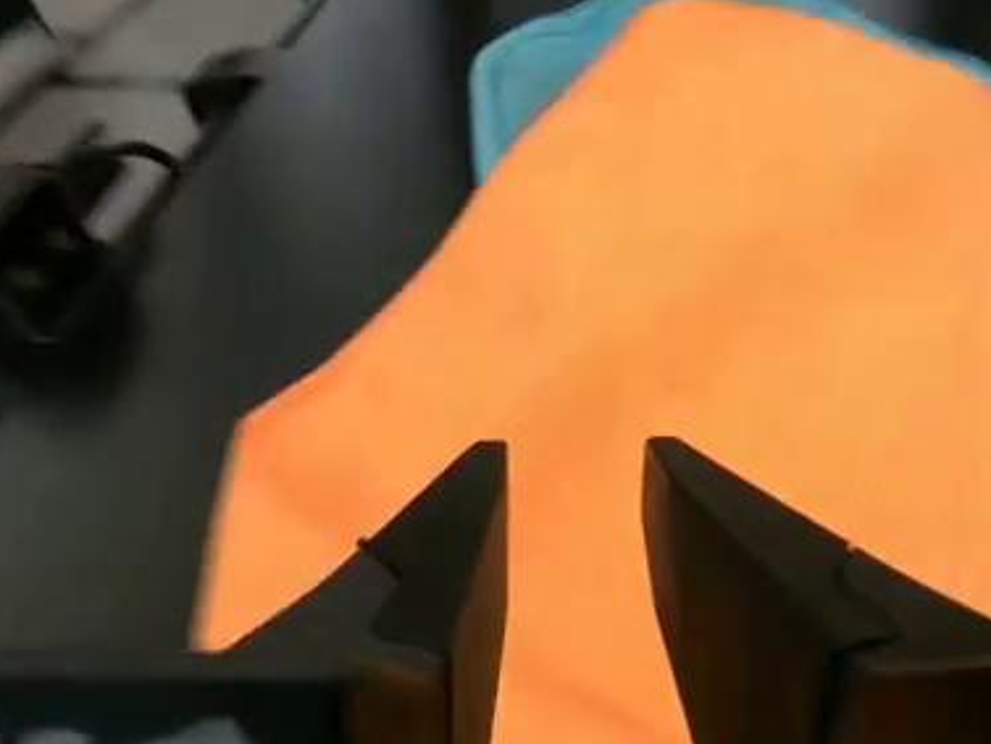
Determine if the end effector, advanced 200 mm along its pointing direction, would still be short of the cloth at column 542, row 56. Yes.
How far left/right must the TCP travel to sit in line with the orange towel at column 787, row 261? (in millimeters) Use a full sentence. Laterally, the orange towel lies away from the gripper tips by 75 mm right.
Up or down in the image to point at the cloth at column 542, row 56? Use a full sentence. In the wrist camera image, pointing straight at the cloth at column 542, row 56 requires the gripper to move up.
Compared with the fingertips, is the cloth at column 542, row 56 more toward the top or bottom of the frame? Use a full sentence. The cloth at column 542, row 56 is closer to the top edge than the fingertips.
